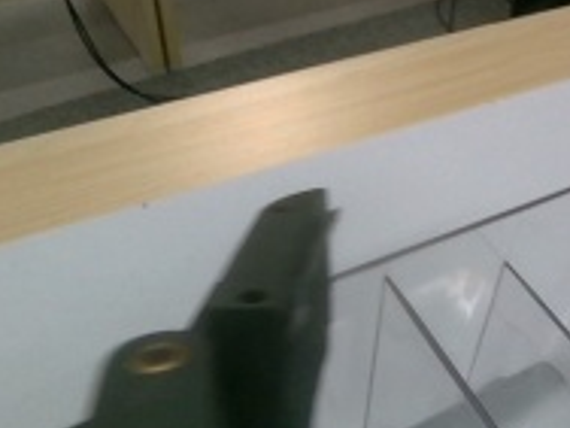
whats closer to the camera the spot at (43, 171) or the spot at (150, 274)
(A) the spot at (43, 171)
(B) the spot at (150, 274)
Answer: (B)
Identify the one closer to the camera: the spot at (489, 174) or the spot at (162, 13).
(A) the spot at (162, 13)
(B) the spot at (489, 174)
Answer: (B)
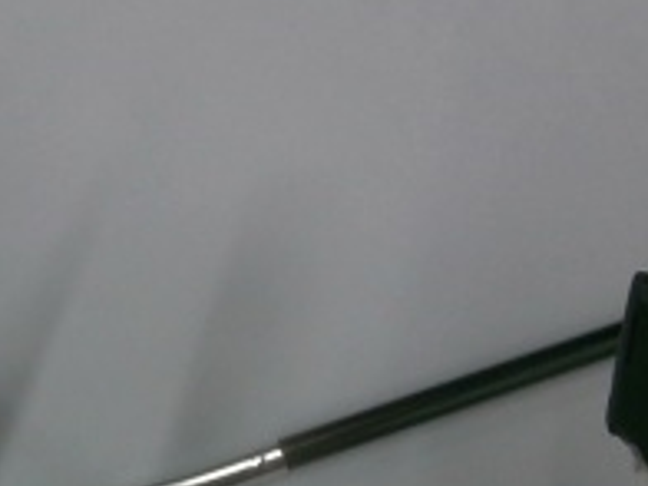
whats closer to the camera the spot at (593, 150) or the spot at (34, 352)
(A) the spot at (593, 150)
(B) the spot at (34, 352)
Answer: (B)
Identify the one closer to the camera: the spot at (226, 474) or the spot at (381, 130).
(A) the spot at (226, 474)
(B) the spot at (381, 130)
Answer: (A)
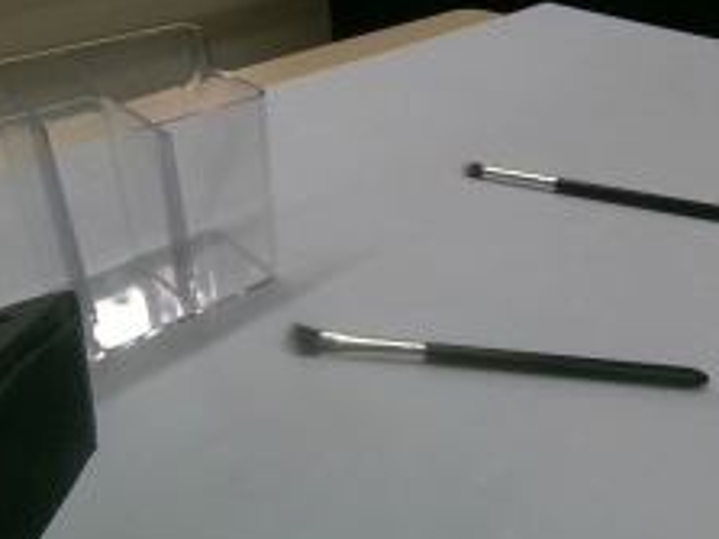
whats closer to the camera the spot at (108, 521) or the spot at (369, 311)
(A) the spot at (369, 311)
(B) the spot at (108, 521)
Answer: (B)
Identify the one closer to the camera: the spot at (530, 201) or the spot at (459, 376).
(A) the spot at (459, 376)
(B) the spot at (530, 201)
Answer: (A)
